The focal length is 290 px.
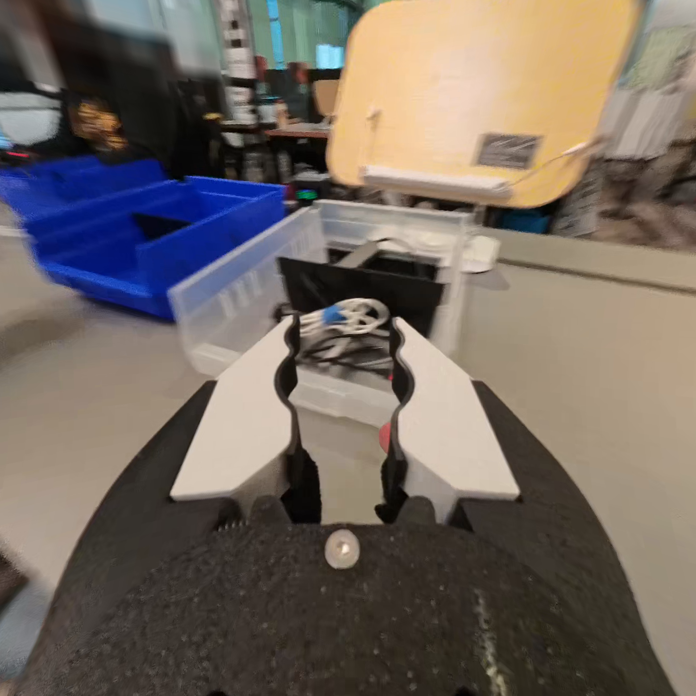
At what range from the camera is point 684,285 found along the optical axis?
43.6 centimetres

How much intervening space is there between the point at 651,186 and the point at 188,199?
5396mm

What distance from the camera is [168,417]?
26.2cm

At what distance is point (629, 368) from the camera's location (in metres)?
0.305

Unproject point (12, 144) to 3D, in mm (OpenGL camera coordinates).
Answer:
(-904, 549, -787)

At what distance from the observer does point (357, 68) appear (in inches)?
17.05

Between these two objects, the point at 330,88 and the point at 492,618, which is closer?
the point at 492,618

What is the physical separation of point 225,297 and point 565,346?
37.2cm

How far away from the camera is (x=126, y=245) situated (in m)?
0.465

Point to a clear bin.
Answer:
(242, 286)

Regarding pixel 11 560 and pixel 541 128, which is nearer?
pixel 11 560

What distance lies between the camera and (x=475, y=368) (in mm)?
307

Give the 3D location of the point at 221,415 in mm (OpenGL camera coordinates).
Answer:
(-35, -18, -80)

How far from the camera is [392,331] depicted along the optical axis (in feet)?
0.410

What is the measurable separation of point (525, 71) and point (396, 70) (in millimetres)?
169

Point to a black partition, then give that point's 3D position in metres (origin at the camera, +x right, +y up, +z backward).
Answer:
[362, 289], at (0.016, 0.065, -0.322)

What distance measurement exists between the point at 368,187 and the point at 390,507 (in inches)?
17.23

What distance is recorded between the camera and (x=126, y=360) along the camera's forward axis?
0.319 m

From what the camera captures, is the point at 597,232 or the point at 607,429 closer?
the point at 607,429

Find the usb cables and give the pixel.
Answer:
(350, 315)
